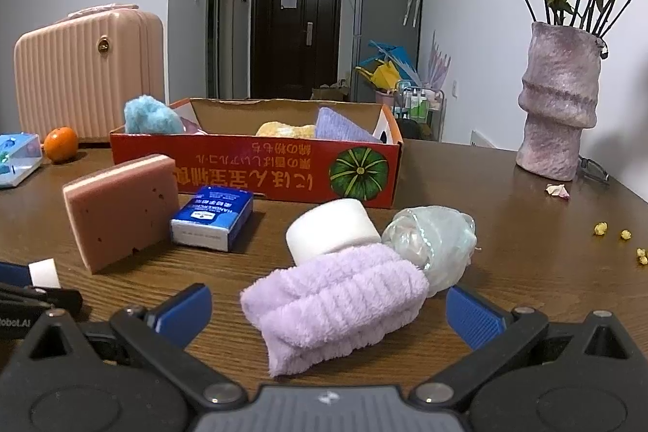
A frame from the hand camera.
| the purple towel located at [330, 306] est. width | 2.2in. |
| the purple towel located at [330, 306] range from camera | 7.0in. |
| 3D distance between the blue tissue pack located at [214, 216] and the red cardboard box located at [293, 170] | 4.0in. |
